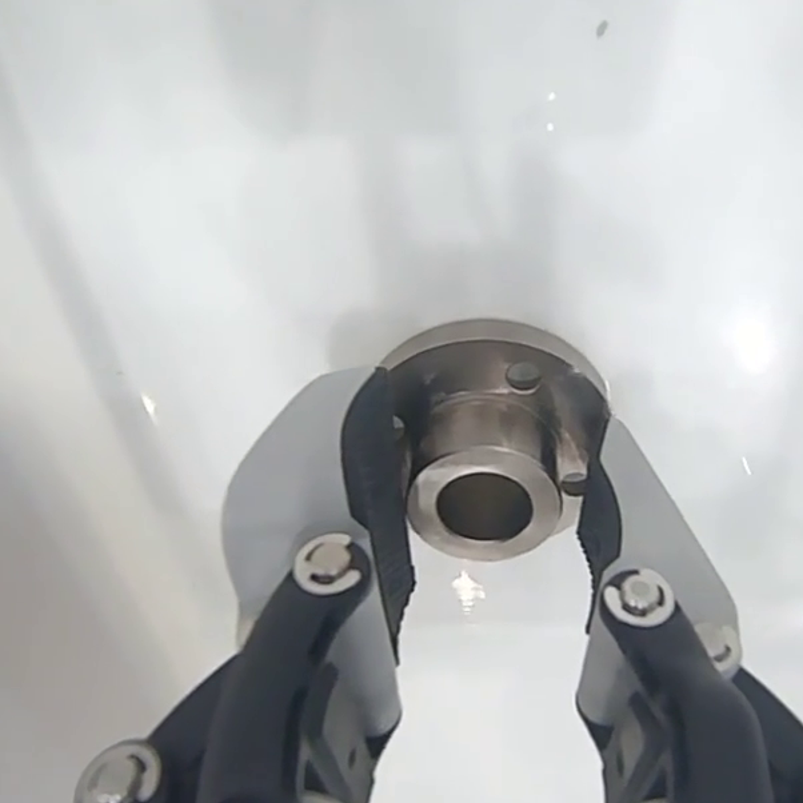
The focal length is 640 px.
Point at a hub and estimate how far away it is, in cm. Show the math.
Position in the image: (483, 499)
Edges: (485, 320), (522, 552)
Size in pixels = sqrt((522 - 485)**2 + (552 - 320)**2) = 235 px
Real size ~ 4.6 cm
Distance from the camera = focal length * real size / size in pixels = 640 * 4.6 / 235 = 12.5 cm
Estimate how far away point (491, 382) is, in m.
0.122
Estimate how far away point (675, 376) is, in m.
0.128
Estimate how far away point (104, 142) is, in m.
0.105
